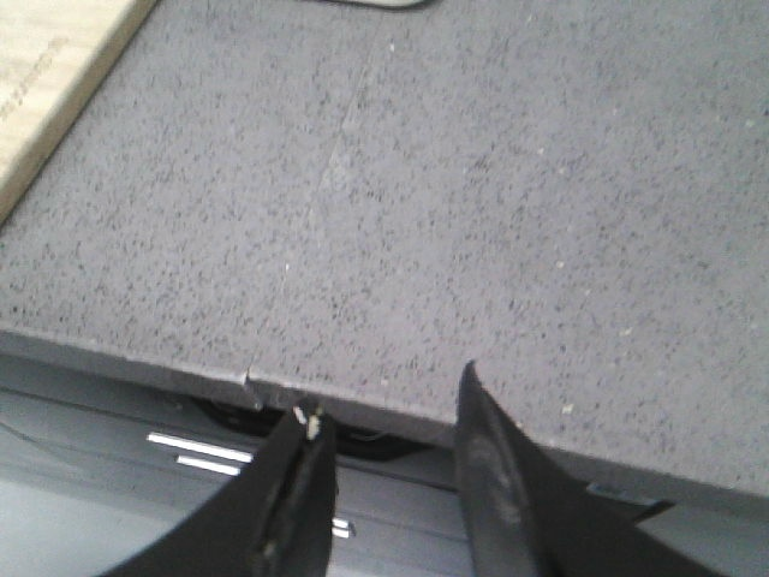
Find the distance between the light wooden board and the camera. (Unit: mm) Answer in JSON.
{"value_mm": 368}

